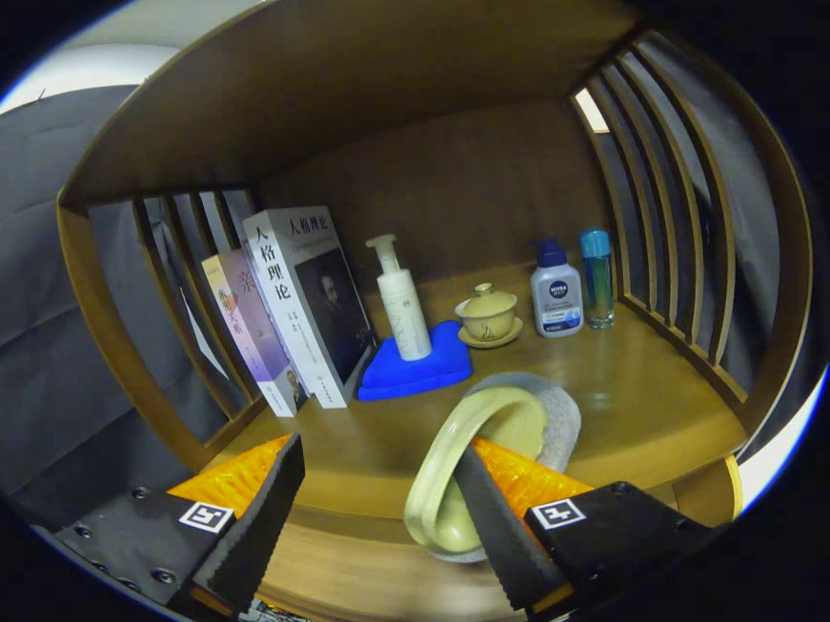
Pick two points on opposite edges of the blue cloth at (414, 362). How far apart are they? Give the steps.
True size ≈ 13.2 cm
Edge pixels: (362, 378), (467, 347)
Apparent size = √((467 - 362)² + (378 - 347)²) = 109 px
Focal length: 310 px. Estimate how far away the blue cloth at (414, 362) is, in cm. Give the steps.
Distance = focal length · true size / apparent size = 310 · 13.2 / 109 = 37.5 cm
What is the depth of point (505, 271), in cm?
43.1
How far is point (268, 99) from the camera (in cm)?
19.8
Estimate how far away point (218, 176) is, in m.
0.353
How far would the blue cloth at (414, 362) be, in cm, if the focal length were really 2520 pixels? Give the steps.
Distance = focal length · true size / apparent size = 2520 · 13.2 / 109 = 305.2 cm
